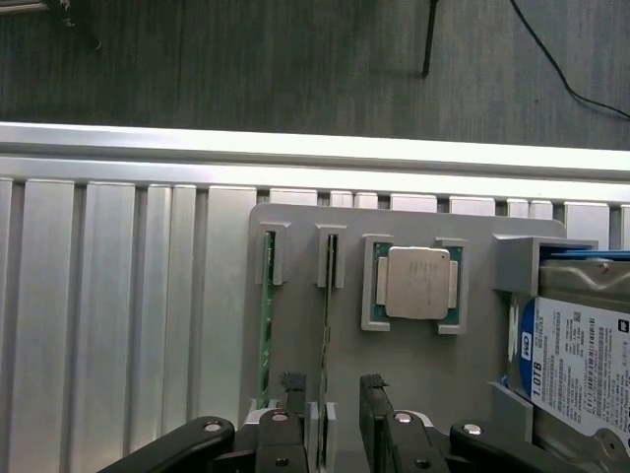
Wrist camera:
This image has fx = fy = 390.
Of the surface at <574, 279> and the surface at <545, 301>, the surface at <574, 279> is higher.
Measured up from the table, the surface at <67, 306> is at 0.00 meters.
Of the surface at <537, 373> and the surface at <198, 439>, the surface at <198, 439> is higher.
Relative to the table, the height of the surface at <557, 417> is 0.05 meters.
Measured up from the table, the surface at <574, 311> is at 0.06 meters.
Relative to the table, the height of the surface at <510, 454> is 0.16 meters.
